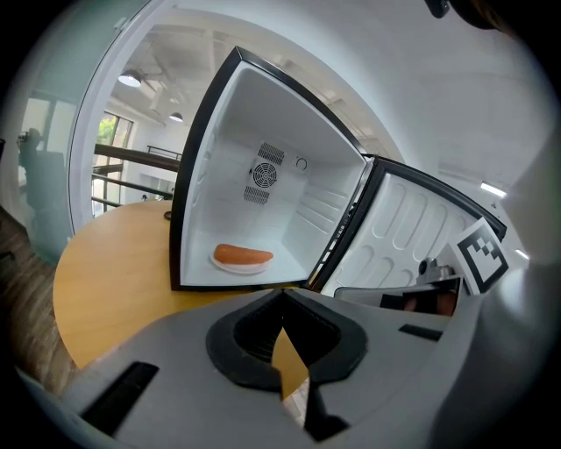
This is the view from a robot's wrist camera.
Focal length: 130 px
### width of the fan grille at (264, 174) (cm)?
7.5 cm.

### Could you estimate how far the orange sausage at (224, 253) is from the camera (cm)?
31.8 cm.

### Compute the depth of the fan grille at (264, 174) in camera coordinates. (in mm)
425 mm.

